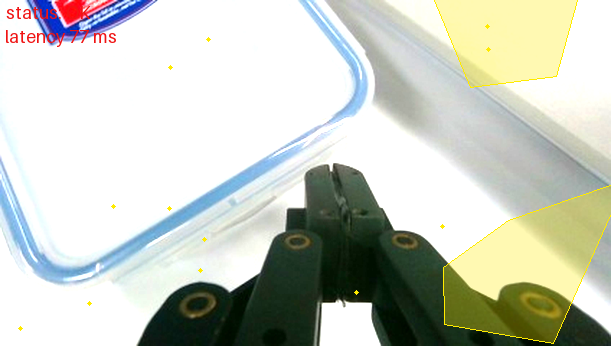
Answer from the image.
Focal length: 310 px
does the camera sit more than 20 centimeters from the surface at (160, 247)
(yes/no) no
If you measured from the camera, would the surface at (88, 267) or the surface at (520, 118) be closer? The surface at (88, 267) is closest.
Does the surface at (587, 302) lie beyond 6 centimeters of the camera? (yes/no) yes
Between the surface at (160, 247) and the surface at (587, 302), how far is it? About 20.1 centimeters apart.
